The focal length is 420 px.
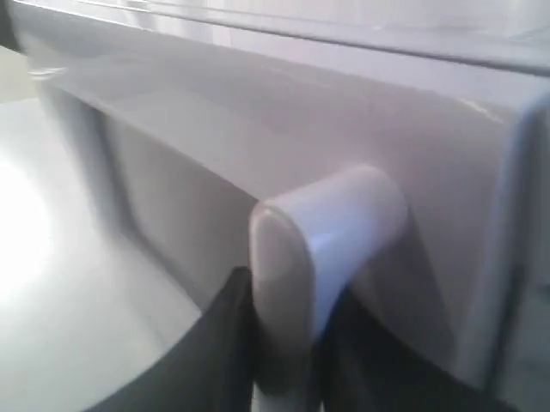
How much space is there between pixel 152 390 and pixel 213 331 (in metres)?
0.021

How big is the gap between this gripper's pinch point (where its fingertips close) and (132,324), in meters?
0.271

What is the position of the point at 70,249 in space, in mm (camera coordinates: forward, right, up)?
(435, -207, -63)

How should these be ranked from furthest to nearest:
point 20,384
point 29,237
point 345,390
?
point 29,237 → point 20,384 → point 345,390

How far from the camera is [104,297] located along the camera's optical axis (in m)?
0.379

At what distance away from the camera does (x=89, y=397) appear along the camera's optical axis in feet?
0.957

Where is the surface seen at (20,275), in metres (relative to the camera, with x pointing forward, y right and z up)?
(0.396, -0.235, -0.082)

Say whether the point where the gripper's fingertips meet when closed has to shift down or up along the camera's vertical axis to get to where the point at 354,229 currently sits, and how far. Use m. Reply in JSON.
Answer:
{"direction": "up", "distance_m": 0.024}

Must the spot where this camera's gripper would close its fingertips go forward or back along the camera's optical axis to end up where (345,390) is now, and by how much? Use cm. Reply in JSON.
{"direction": "back", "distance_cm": 5.6}

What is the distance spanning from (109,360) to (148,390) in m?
0.298

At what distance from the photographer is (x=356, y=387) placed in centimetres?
6.4

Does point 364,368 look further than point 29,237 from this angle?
No

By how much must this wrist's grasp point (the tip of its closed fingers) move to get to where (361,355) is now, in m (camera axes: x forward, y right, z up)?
(-0.050, 0.015, 0.004)

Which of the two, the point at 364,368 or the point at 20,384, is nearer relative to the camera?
the point at 364,368

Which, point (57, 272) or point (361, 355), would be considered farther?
point (57, 272)

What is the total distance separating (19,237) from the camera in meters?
0.449

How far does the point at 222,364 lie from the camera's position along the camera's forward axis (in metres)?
0.071

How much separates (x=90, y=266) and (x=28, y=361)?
109mm

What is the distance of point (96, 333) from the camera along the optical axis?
13.62 inches

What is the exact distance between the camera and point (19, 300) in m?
0.370

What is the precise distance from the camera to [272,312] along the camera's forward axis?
0.087 m

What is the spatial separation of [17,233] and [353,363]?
0.482 m

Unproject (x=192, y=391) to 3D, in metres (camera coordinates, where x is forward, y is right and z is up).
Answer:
(0.061, -0.012, -0.029)

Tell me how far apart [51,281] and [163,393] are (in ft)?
1.274

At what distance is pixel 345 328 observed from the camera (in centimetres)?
7.7

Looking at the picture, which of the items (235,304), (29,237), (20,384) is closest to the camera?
(235,304)

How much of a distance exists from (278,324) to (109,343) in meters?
0.296
